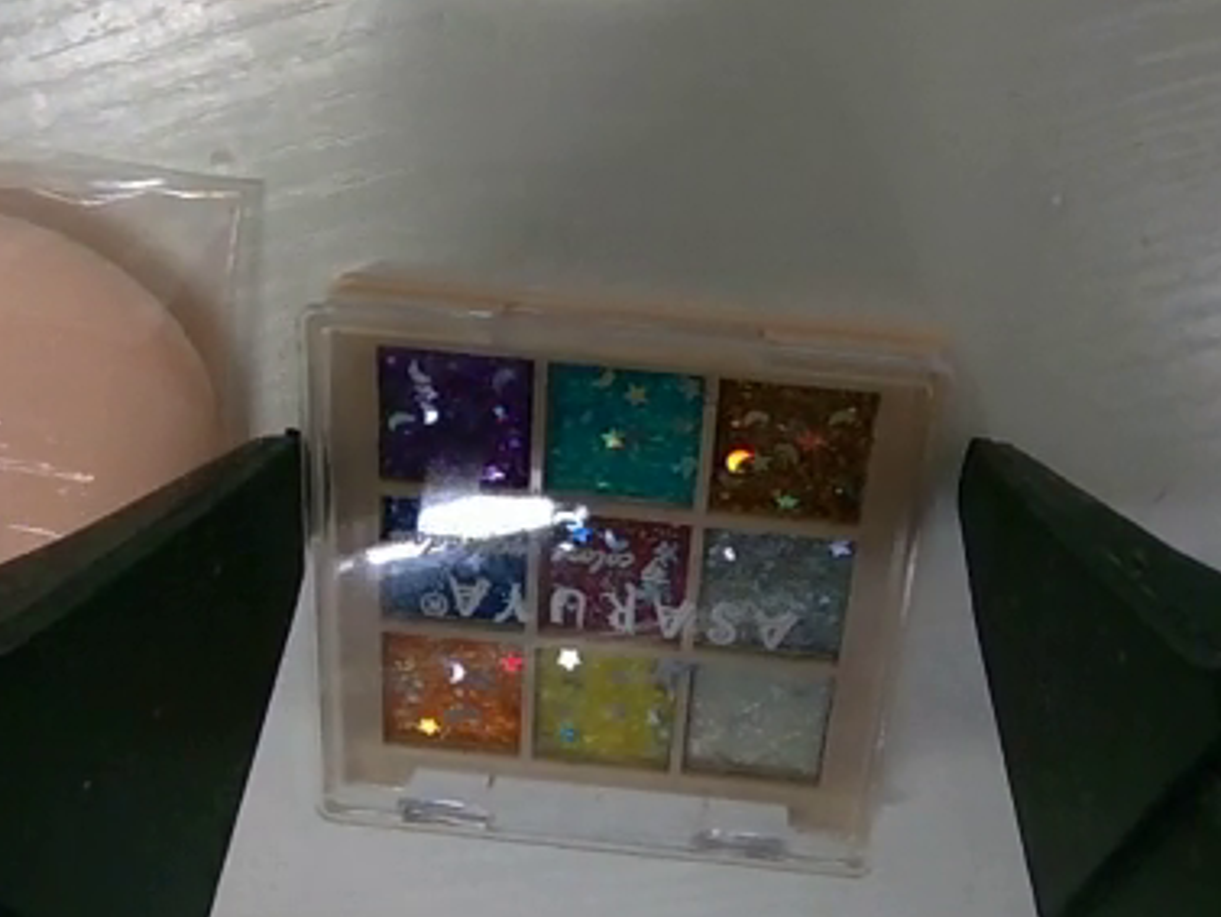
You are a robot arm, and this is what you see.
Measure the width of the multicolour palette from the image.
Roughly 3 in.
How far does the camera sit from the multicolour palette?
Roughly 6 in.
